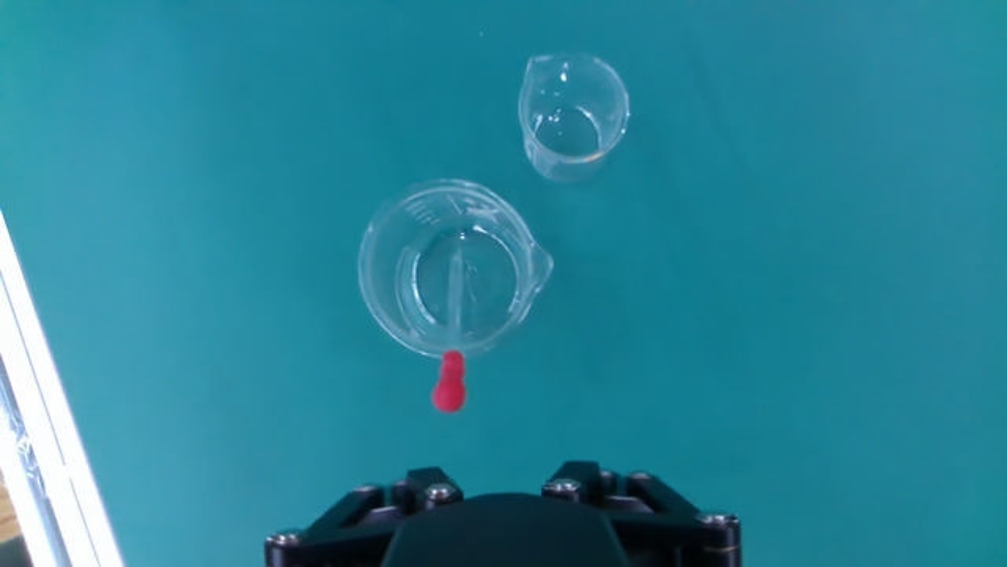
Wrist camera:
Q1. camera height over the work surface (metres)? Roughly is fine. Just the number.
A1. 0.46

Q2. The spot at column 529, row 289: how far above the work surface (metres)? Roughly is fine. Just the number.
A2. 0.00

